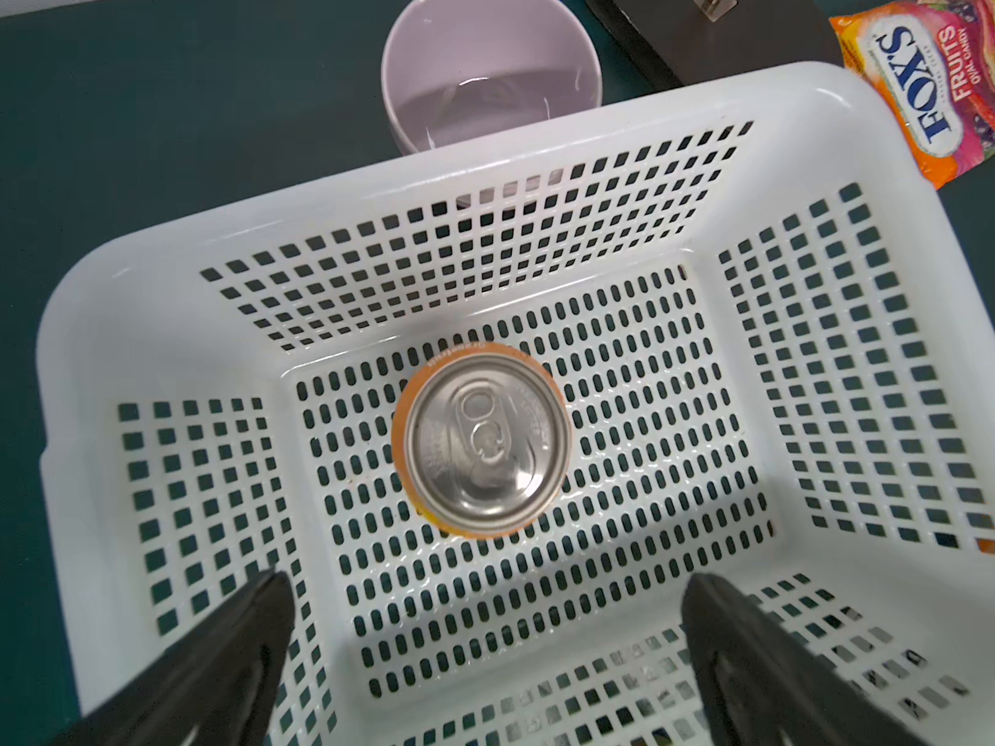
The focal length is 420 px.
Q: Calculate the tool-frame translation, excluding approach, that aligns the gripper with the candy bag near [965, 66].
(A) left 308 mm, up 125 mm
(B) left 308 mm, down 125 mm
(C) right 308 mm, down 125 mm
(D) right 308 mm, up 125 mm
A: D
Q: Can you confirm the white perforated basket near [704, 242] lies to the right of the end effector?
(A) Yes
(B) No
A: A
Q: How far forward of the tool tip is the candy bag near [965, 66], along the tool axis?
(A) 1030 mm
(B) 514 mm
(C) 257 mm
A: C
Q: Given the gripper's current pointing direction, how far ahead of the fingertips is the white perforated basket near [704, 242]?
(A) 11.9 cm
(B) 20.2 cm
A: B
